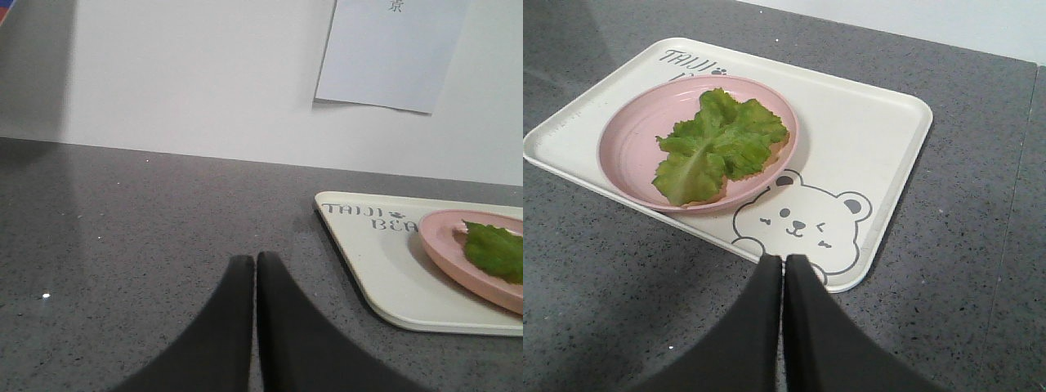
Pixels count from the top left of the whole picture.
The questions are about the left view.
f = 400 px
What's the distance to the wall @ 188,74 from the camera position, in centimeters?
64
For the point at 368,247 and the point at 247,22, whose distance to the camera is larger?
point at 247,22
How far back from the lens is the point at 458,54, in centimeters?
66
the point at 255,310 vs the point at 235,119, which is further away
point at 235,119
